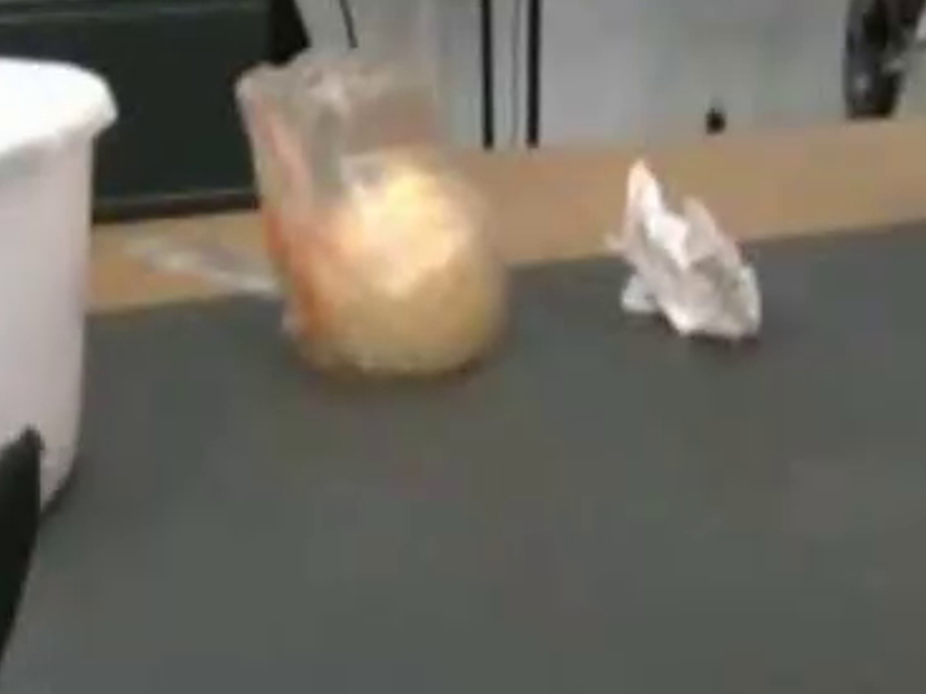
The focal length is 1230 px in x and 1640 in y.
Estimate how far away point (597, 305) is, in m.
0.537
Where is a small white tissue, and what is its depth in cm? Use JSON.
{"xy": [693, 275], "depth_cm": 48.4}
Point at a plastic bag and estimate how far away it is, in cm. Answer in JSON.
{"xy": [381, 242], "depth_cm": 44.5}
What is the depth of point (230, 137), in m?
0.714
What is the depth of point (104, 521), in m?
0.375
